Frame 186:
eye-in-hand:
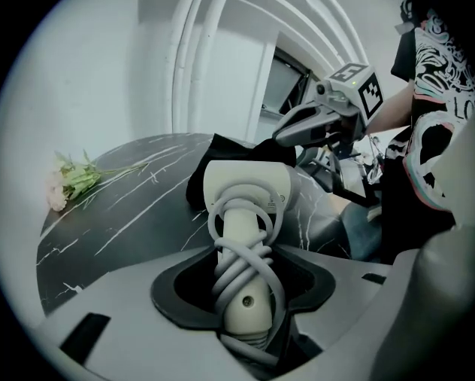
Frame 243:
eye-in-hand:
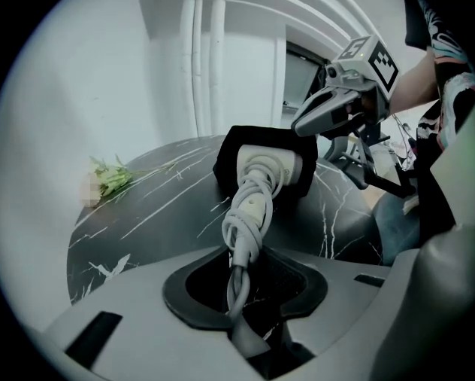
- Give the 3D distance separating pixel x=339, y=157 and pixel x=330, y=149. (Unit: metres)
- 0.133 m
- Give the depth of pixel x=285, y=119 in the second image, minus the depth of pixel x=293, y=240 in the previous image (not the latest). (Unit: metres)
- 1.077 m
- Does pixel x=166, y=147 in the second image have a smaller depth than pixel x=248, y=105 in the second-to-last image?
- Yep
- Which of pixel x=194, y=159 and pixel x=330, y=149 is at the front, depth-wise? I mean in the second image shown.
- Pixel x=194, y=159
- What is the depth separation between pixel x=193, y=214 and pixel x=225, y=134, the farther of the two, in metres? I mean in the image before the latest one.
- 0.799 m
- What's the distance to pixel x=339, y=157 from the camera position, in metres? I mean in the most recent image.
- 0.896 m
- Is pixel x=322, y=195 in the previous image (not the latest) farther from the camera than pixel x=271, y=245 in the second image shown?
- Yep
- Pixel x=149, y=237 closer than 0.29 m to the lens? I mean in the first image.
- Yep
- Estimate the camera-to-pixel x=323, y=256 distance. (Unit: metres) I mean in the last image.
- 0.110 m
